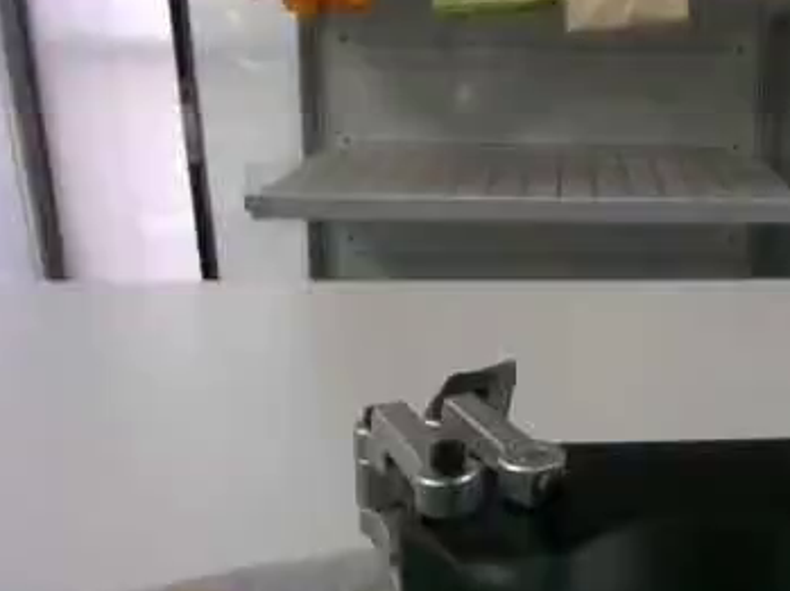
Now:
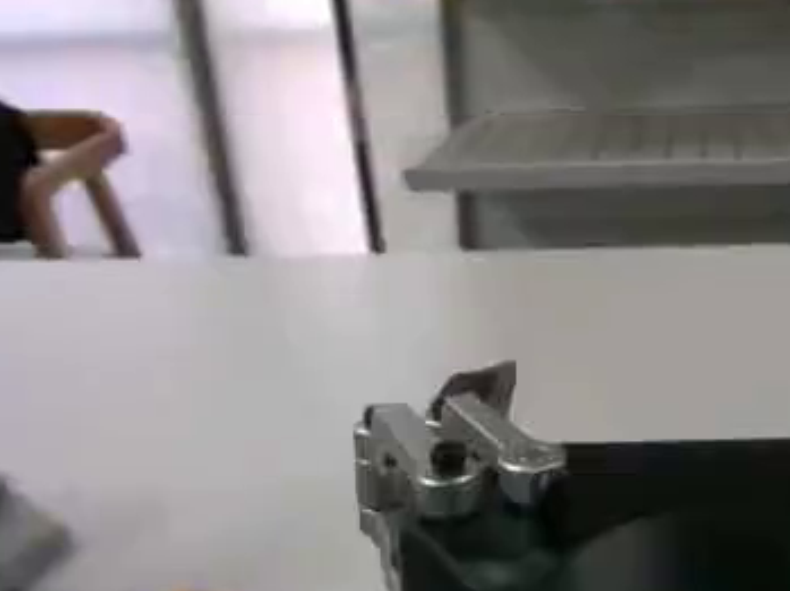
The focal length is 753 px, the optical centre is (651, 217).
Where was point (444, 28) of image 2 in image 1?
[300, 53]
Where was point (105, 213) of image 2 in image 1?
out of view
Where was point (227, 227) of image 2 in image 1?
[44, 249]
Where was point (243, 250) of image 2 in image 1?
[62, 274]
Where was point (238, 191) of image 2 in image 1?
[61, 212]
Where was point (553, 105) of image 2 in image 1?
[413, 137]
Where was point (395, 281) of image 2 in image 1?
[206, 309]
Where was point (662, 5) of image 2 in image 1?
[526, 45]
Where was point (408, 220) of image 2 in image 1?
[253, 248]
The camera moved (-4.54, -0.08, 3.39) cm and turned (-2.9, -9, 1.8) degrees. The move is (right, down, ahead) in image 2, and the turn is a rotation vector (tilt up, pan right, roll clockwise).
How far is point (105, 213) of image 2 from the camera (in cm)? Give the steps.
Same point in image 1: out of view, so can't triangulate
Estimated depth ≈ 153.5 cm
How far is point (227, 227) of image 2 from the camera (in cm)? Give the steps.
Same point in image 1: (44, 249)
Lens distortion: too large to triangulate
Estimated depth ≈ 188.9 cm
